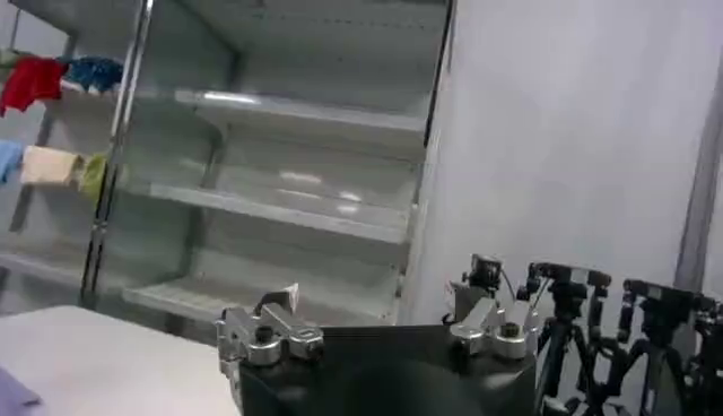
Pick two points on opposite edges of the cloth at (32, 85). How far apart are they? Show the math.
Physical span ≈ 17.4 cm
Edge pixels: (32, 57), (32, 103)
Span in the image = 103 − 57 = 46 px
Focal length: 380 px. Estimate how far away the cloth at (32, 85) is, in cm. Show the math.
Depth = focal length × physical span / span in the image = 380 × 17.4 / 46 = 143.7 cm
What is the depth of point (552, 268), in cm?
114.2
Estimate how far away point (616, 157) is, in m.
1.534
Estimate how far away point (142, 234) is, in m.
1.326
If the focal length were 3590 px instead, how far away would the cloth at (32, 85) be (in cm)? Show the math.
Depth = focal length × physical span / span in the image = 3590 × 17.4 / 46 = 1358.0 cm
